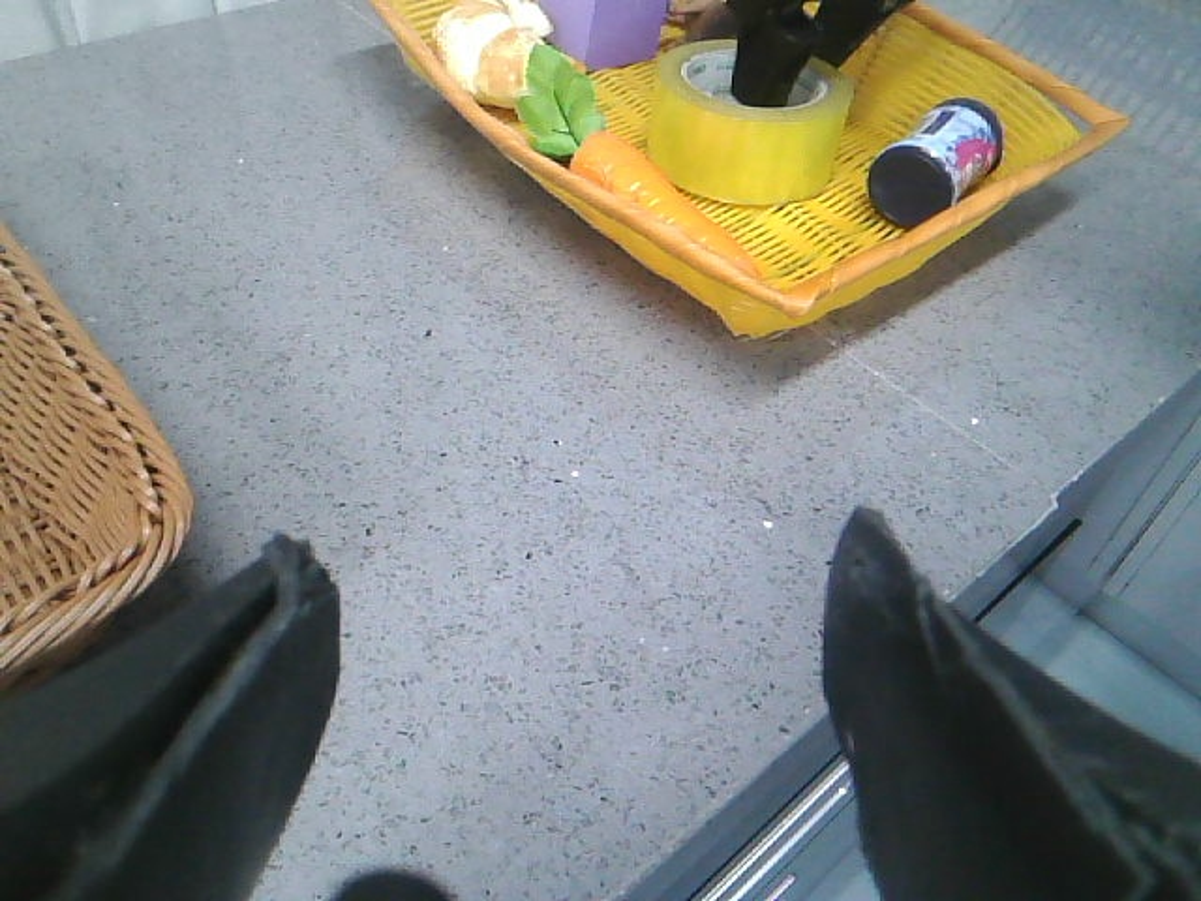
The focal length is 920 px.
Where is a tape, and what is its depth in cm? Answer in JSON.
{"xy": [727, 151], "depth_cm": 49.2}
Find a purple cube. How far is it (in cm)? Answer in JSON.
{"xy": [603, 32], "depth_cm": 58.9}
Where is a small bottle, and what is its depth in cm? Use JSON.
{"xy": [927, 169], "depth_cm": 47.8}
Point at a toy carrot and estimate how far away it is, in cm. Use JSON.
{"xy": [560, 113], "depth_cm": 50.5}
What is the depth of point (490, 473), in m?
0.377
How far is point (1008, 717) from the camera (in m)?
0.076
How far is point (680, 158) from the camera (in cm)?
51.1
